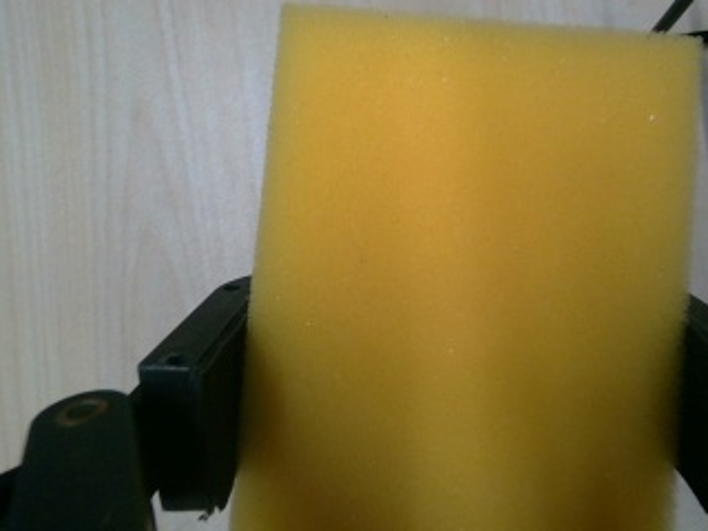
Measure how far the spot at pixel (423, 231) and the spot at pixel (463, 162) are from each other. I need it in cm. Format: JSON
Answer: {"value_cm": 1.1}
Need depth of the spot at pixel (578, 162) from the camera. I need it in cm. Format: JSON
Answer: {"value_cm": 6.4}
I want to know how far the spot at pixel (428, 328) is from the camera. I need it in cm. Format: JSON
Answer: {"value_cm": 6.7}
